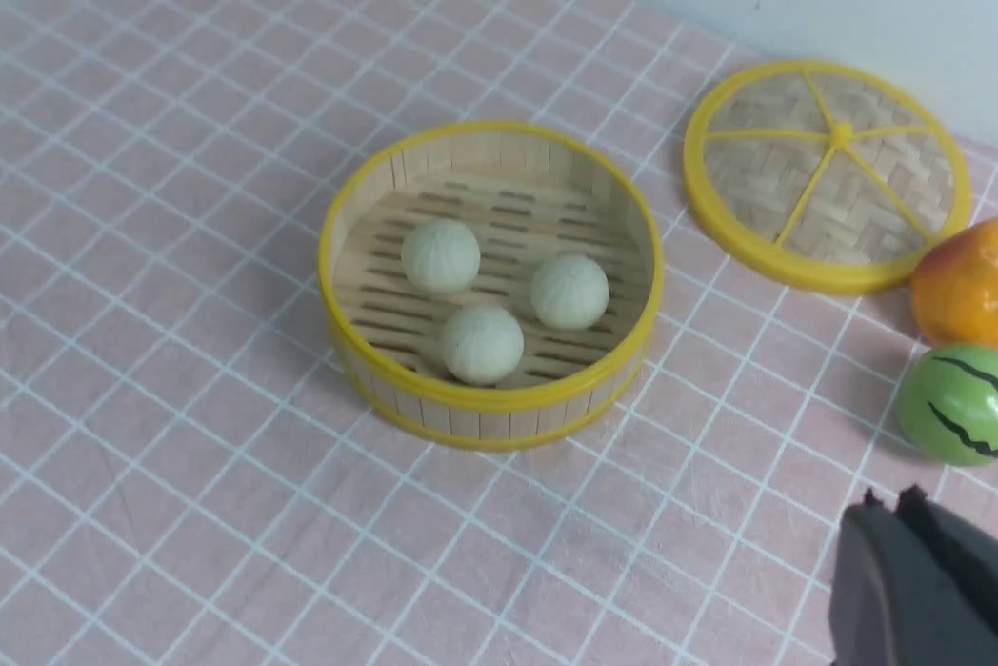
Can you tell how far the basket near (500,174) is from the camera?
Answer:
62.9 centimeters
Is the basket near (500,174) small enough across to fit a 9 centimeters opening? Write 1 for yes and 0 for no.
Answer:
0
